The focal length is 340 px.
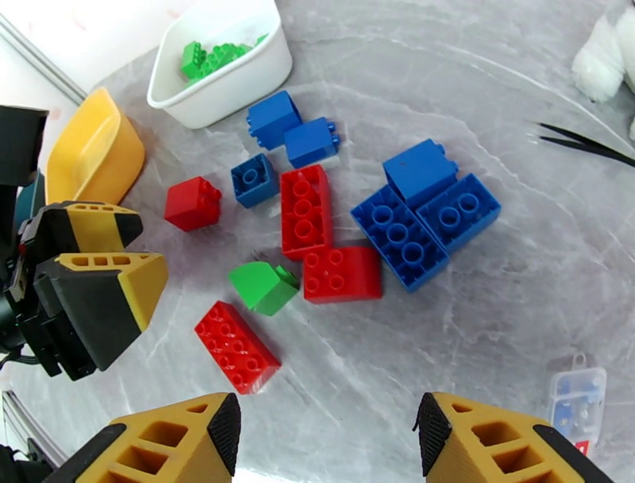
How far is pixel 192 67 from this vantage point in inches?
13.96

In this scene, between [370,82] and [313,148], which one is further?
[370,82]

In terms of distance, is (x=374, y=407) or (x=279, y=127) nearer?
(x=374, y=407)

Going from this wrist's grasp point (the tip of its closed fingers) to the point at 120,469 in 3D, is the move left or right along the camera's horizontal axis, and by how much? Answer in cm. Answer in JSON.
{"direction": "left", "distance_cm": 4.5}

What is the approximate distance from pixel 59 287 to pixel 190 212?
0.157m

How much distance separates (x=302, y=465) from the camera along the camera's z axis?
0.191 m

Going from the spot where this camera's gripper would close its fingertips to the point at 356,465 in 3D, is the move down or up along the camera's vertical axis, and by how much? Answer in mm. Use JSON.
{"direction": "down", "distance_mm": 95}

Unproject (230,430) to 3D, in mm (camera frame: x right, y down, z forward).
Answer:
(-26, 51, 78)

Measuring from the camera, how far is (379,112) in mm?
267

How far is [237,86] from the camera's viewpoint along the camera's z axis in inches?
11.25

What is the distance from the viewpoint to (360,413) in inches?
7.62

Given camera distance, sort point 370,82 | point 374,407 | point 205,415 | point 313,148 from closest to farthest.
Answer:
point 205,415, point 374,407, point 313,148, point 370,82

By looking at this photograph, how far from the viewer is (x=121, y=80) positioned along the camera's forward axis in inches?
19.99

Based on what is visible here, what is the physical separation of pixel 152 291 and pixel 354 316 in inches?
5.03

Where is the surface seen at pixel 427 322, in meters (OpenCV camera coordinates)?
(0.064, 0.050, 0.201)

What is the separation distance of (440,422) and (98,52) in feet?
2.649

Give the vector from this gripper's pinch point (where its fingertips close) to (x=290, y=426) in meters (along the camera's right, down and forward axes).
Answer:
(-0.026, 0.077, 0.113)

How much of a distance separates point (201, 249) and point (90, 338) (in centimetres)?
15.9

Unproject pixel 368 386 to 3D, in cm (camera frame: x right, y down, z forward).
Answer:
(2.8, 9.1, 19.9)

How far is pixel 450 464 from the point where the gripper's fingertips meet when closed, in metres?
0.039

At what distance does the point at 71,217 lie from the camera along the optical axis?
0.182 meters

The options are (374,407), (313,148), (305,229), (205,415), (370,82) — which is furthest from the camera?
(370,82)

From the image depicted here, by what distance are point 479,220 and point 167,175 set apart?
308 mm

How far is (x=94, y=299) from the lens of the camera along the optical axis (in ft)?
0.403

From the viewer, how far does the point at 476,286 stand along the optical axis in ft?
0.649

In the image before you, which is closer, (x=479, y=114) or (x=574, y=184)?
(x=574, y=184)

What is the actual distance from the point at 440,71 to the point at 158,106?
0.270m
